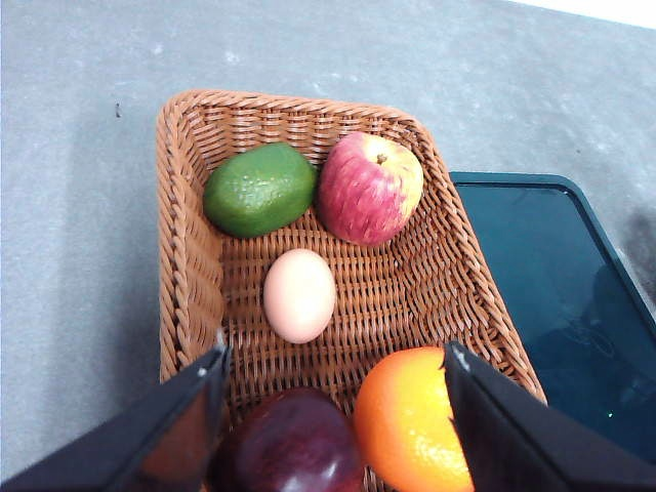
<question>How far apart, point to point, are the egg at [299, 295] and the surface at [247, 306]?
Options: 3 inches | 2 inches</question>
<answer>2 inches</answer>
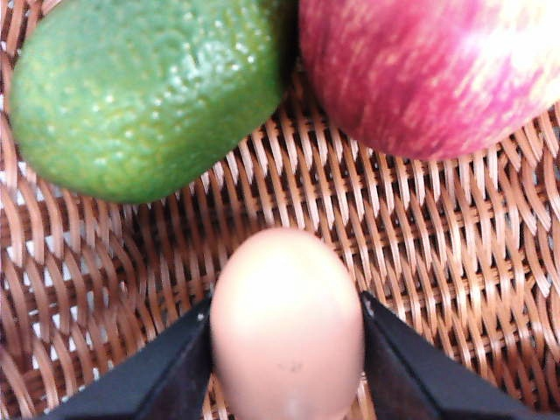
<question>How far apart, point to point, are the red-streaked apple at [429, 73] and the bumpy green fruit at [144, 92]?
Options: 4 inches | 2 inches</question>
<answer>2 inches</answer>
